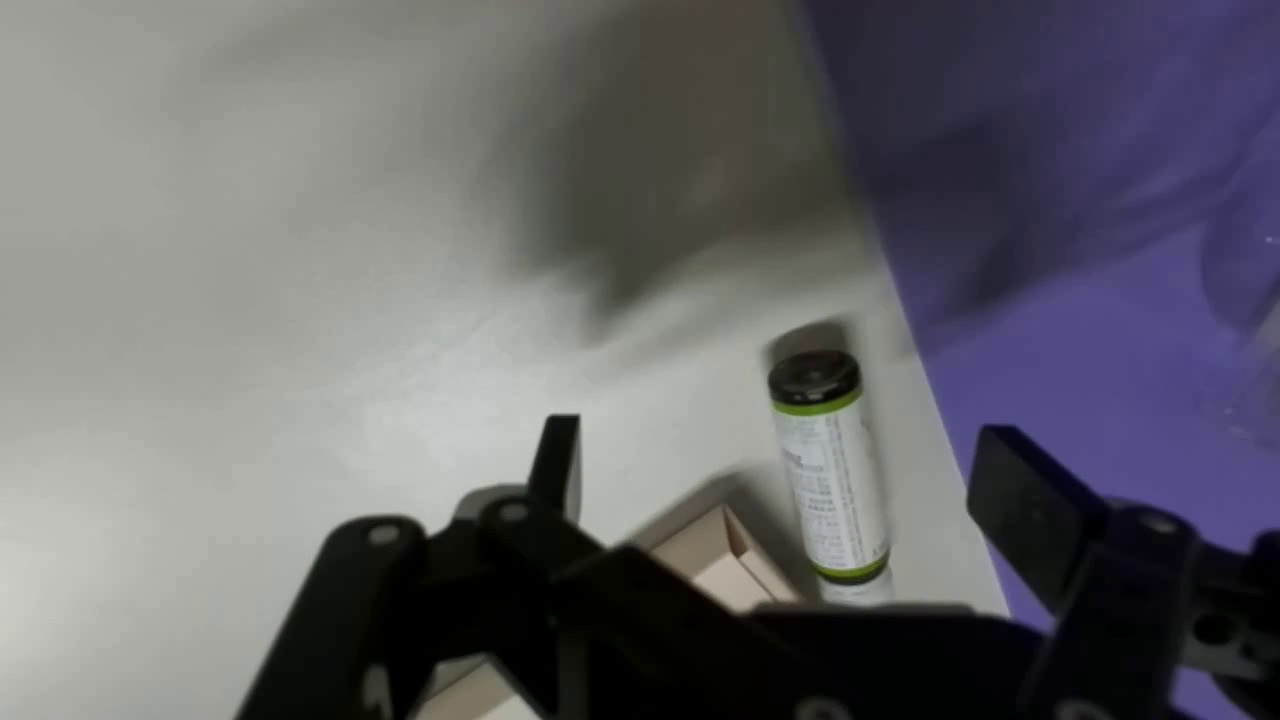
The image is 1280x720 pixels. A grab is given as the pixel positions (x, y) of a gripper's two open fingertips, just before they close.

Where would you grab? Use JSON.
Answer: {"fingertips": [[706, 446], [939, 501]]}

